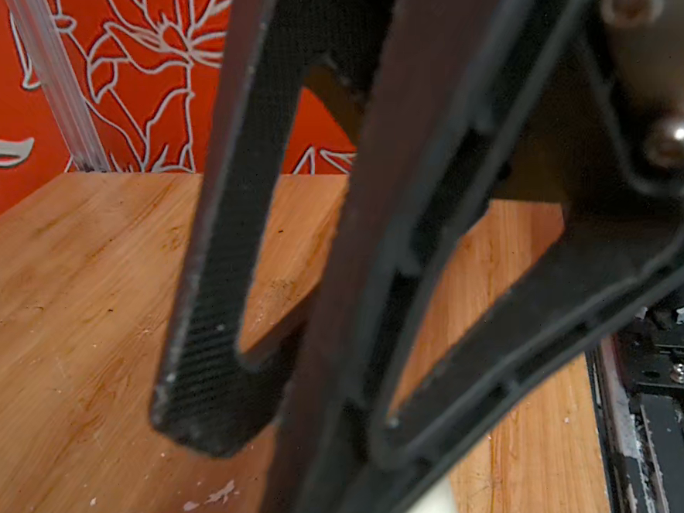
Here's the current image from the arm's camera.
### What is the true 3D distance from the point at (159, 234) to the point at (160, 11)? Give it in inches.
12.5

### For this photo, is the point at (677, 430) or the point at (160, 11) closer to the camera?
point at (677, 430)

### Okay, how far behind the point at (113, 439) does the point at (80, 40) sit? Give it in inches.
17.1

